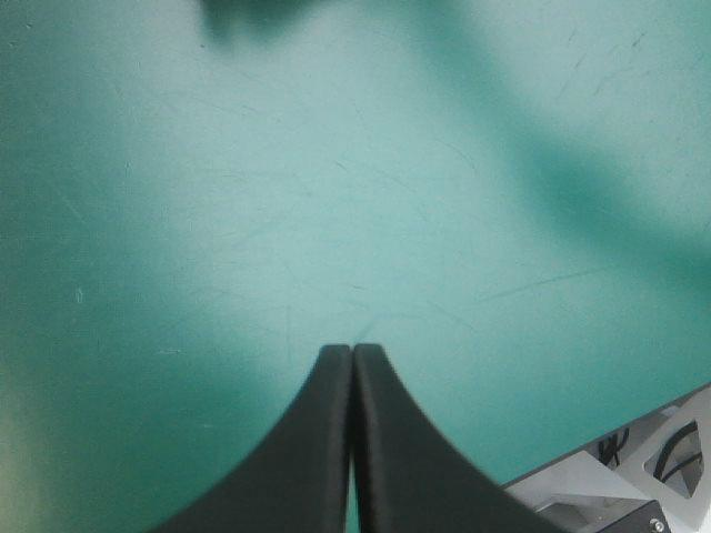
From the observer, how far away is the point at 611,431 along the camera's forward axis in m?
0.322

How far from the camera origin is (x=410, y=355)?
30.1cm

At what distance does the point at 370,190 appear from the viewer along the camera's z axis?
12.34 inches

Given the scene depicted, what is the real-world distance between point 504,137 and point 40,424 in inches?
11.53

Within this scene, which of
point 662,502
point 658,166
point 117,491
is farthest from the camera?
point 662,502

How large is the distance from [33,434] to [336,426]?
229 mm

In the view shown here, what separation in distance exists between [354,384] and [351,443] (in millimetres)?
11

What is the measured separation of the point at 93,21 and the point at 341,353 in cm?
26.7

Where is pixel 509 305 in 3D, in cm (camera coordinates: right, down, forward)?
(9.2, 3.9, 32.1)

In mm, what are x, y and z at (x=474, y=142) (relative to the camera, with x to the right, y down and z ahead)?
(75, -59, 335)

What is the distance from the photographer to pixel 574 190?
1.134ft

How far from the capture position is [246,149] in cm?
30.1

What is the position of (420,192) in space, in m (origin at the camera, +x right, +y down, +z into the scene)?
(0.041, -0.027, 0.320)

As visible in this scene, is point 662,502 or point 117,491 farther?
point 662,502

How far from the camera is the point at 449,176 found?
0.327 metres

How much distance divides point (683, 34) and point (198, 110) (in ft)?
1.108

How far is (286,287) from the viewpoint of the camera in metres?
0.292

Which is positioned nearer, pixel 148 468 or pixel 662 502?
pixel 148 468

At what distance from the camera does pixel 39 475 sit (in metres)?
0.251

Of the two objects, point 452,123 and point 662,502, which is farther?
point 662,502

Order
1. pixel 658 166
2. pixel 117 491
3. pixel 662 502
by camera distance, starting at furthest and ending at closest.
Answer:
pixel 662 502 > pixel 658 166 > pixel 117 491

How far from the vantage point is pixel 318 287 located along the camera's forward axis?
296 mm

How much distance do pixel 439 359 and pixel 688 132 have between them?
0.237 m
